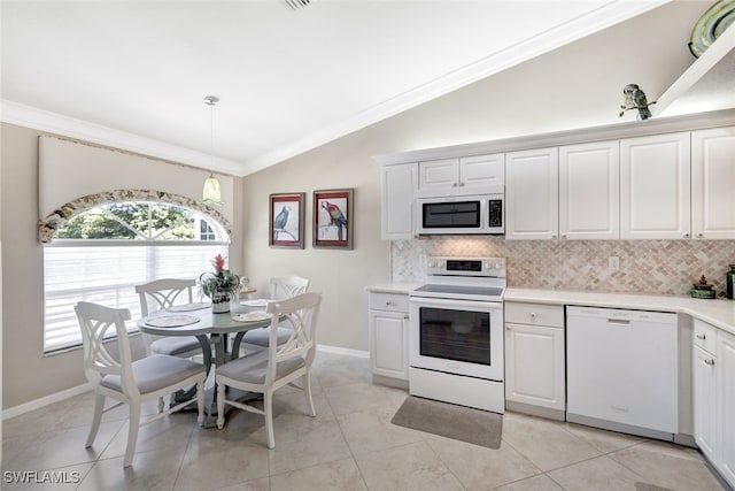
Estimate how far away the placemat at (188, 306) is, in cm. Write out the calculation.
Edges: (166, 311), (211, 303)
Real size ~ 38.8 cm
Apparent size = sqrt((211 - 166)**2 + (311 - 303)**2) = 46 px
Focal length ~ 360 px
Distance = focal length * real size / apparent size = 360 * 38.8 / 46 = 303.7 cm
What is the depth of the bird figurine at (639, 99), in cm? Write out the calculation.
Edges: (622, 96), (656, 102)
Real size ~ 27.0 cm
Apparent size = sqrt((656 - 622)**2 + (102 - 96)**2) = 35 px
Distance = focal length * real size / apparent size = 360 * 27.0 / 35 = 277.7 cm
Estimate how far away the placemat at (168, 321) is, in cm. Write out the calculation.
Edges: (144, 322), (199, 319)
Real size ~ 40.3 cm
Apparent size = sqrt((199 - 144)**2 + (322 - 319)**2) = 55 px
Distance = focal length * real size / apparent size = 360 * 40.3 / 55 = 263.8 cm
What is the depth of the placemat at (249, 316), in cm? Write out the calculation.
Edges: (232, 318), (271, 314)
Real size ~ 29.2 cm
Apparent size = sqrt((271 - 232)**2 + (318 - 314)**2) = 39 px
Distance = focal length * real size / apparent size = 360 * 29.2 / 39 = 269.5 cm
